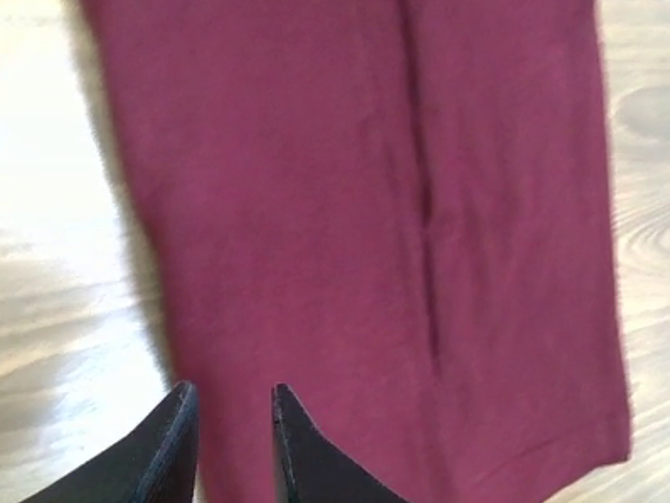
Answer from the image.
Tell me the distance from the viewpoint to the point at [361, 471]. Report lengths in m. Roughly is fine.
0.09
What's the camera's distance to the point at [438, 31]? Report lengths in m. Roughly is fine.
0.27
In terms of depth, which comes first from the camera: the point at [256, 150] or the point at [611, 448]?
point at [256, 150]
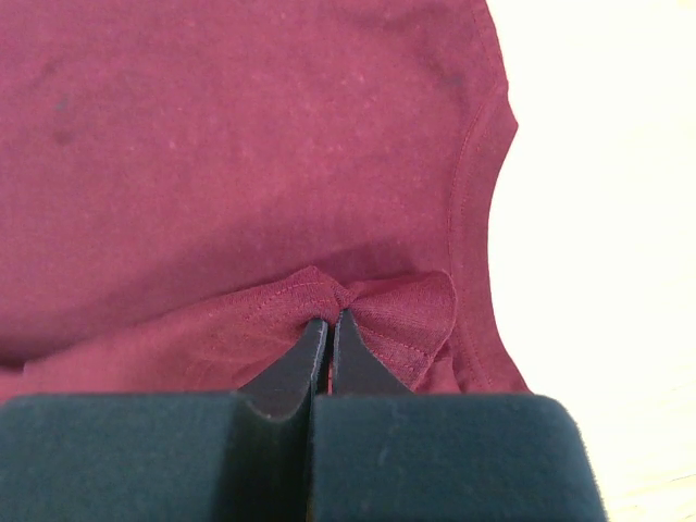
Tell me the distance from the viewpoint to the point at [363, 161]. Report lengths in m. Roughly is fine.
0.24
What's the camera's distance to the point at [157, 108]? Report lengths in m. Roughly is fine.
0.23
